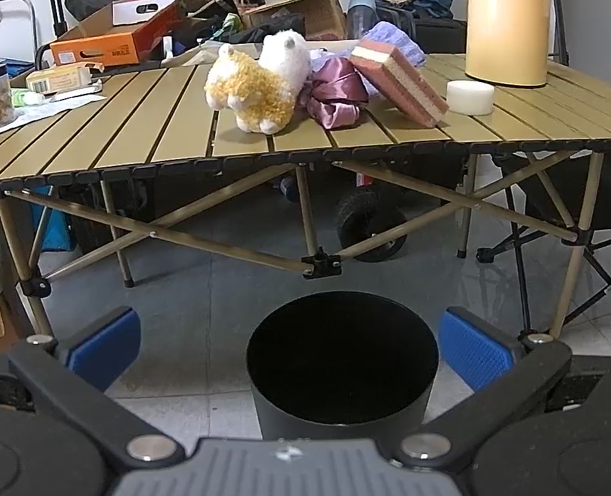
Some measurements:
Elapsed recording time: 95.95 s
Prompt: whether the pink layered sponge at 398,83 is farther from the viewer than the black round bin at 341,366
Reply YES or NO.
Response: NO.

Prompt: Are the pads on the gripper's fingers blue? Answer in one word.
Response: Yes

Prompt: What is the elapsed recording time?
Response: The elapsed recording time is 95.95 s.

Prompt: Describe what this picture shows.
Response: A gripper with blue pads is held in front of a round black bin, with a slatted folding table behind it holding plush toys, a sponge, cloths and other clutter.

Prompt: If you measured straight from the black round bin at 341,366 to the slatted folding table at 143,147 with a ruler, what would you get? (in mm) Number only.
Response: 413

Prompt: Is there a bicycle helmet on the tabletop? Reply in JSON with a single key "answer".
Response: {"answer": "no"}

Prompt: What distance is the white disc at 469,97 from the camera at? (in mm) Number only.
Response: 517

